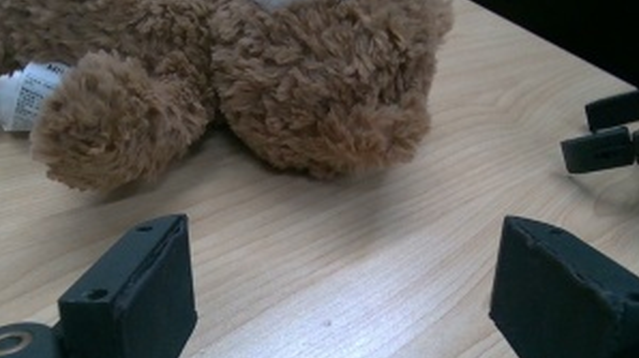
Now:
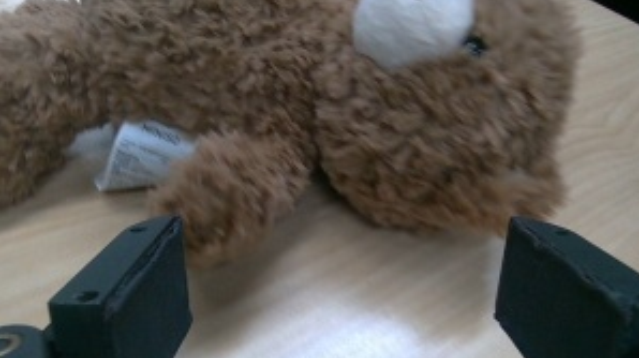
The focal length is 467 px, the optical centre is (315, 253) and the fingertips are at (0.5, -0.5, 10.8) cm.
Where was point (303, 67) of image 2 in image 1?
[199, 14]
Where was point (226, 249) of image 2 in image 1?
[115, 155]
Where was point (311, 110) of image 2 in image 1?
[208, 55]
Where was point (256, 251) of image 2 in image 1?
[160, 187]
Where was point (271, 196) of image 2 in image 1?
[159, 114]
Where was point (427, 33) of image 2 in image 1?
out of view
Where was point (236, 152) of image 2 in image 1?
[124, 68]
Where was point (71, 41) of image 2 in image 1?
out of view
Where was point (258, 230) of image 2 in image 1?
[148, 146]
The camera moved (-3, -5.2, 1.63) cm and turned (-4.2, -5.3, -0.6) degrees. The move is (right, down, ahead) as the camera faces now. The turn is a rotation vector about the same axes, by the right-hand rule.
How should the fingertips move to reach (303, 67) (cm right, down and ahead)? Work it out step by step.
Same point in image 1: (199, 14)
Lens distortion: small
With the camera's turn undone = (199, 14) rotated by (4.2, 5.3, 0.6) degrees = (243, -27)
Disparity in y = -27 - 67 = -94 px
Pixels from centre = -27 - 253 = -280 px
Depth = (focal length * move down - pixels from centre * move ahead) / disparity = (467 * (-5.2) - (-280) * 1.63) / (-94) = (-2428.4 - (-456.4)) / (-94) = -1972 / (-94) = 21.0 cm
Right of the camera = (x - centre x) * depth / focal length = (303 - 315) * 21.0 / 467 = -0.5 cm
Down from the camera = (y - centre y) * depth / focal length = (67 - 253) * 21.0 / 467 = -8.4 cm
Offset = (right, down, depth) - fingertips = (-0.5, -8.4, 21.0) - (0.5, -0.5, 10.8) = (-1.0, -7.9, 10.2) cm
Would the fingertips close on that exact spot? no
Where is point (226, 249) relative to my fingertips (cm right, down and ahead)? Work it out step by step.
Same point in image 1: (115, 155)
Lens distortion: small
With the camera's turn undone = (115, 155) rotated by (4.2, 5.3, 0.6) degrees = (162, 121)
Disparity in y = 121 - 249 = -128 px
Pixels from centre = 121 - 253 = -132 px
Depth = (focal length * move down - pixels from centre * move ahead) / disparity = (467 * (-5.2) - (-132) * 1.63) / (-128) = (-2428.4 - (-215.16)) / (-128) = -2213.24 / (-128) = 17.3 cm
Right of the camera = (x - centre x) * depth / focal length = (226 - 315) * 17.3 / 467 = -3.3 cm
Down from the camera = (y - centre y) * depth / focal length = (249 - 253) * 17.3 / 467 = -0.1 cm
Offset = (right, down, depth) - fingertips = (-3.3, -0.1, 17.3) - (0.5, -0.5, 10.8) = (-3.8, 0.4, 6.5) cm
Would the fingertips close on that exact spot? no
